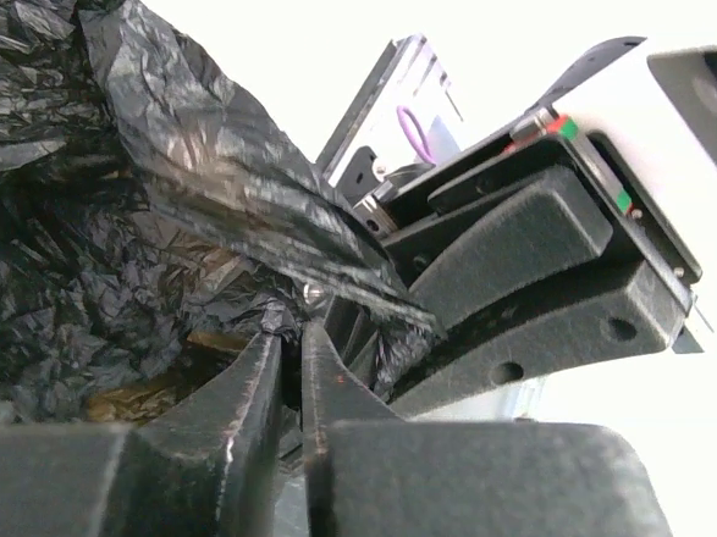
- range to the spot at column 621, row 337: 140 mm
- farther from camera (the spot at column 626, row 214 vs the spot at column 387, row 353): The spot at column 387, row 353
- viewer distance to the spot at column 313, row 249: 130 mm
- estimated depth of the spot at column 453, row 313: 152 mm
